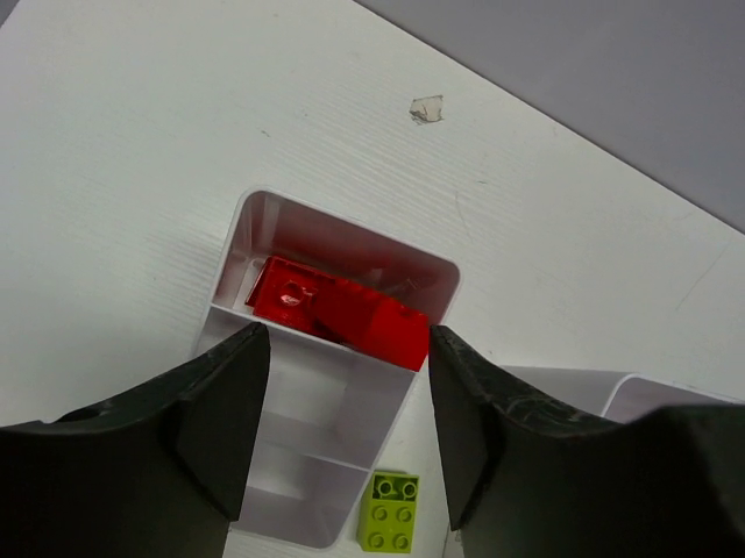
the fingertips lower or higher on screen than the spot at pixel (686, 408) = Higher.
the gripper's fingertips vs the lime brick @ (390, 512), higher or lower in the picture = Higher.
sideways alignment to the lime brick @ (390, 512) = Right by 1 in.
